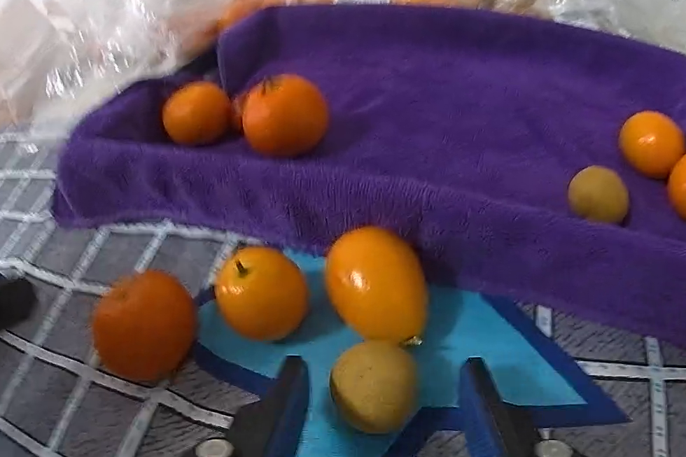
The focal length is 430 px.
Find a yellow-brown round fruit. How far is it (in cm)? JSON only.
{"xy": [374, 386], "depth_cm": 11.4}
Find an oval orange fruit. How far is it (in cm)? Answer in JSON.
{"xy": [376, 283], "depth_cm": 13.1}
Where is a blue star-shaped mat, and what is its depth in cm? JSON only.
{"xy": [362, 455], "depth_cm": 11.9}
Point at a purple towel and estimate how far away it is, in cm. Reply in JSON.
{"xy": [446, 119], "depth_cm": 22.3}
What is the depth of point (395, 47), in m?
0.284
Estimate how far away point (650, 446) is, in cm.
10.9
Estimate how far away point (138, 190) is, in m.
0.182
